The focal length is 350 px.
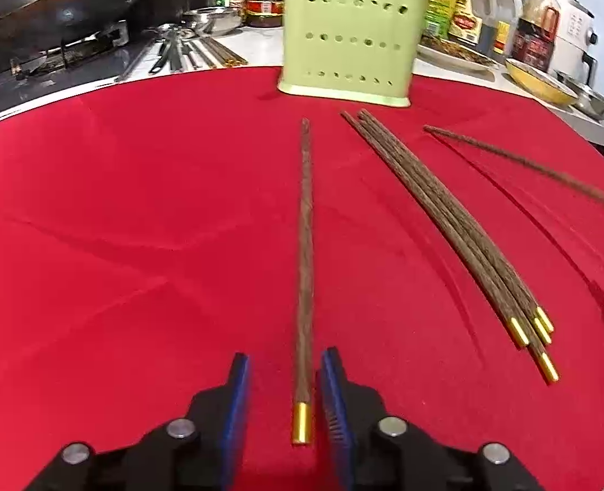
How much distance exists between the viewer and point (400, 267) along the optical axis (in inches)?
7.06

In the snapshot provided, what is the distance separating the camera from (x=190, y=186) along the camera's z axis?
21.6cm

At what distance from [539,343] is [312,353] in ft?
0.396

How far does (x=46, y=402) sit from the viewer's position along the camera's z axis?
109 mm

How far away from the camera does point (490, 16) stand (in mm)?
661

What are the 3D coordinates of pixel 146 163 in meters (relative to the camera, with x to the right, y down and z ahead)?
(-0.114, -0.064, 0.234)

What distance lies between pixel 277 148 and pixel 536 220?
0.689 feet

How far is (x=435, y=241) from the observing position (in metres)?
0.197

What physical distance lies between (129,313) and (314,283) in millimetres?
91

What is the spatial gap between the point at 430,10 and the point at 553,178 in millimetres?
676

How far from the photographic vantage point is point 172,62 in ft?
1.435

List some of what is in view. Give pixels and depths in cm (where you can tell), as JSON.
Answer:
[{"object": "red cloth", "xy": [60, 267], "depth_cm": 16.1}, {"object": "green perforated utensil holder", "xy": [349, 42], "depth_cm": 29.8}, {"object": "wok", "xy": [60, 9]}, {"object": "single brown gold-capped chopstick", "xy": [305, 261], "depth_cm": 17.5}]

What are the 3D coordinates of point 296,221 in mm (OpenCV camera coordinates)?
(-3, -14, 198)

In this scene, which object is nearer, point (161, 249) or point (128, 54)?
point (161, 249)

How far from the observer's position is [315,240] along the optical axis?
188mm

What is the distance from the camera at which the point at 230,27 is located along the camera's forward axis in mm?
589

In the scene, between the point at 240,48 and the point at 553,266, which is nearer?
the point at 553,266

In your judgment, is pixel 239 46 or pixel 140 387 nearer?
pixel 140 387
